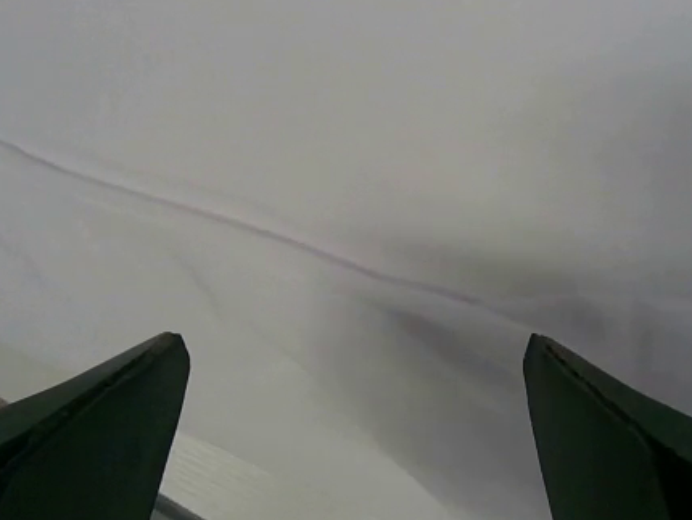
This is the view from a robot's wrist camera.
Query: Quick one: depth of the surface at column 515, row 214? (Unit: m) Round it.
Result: Roughly 0.19 meters from the viewpoint.
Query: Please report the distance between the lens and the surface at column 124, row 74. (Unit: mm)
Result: 256 millimeters, roughly.
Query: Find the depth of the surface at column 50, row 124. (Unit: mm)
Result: Approximately 287 millimeters.
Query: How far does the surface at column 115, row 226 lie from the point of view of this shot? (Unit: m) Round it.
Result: Its depth is about 0.29 meters.
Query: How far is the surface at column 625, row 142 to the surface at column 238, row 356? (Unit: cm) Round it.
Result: Looks like 18 centimeters.
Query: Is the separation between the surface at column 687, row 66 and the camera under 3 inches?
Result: No
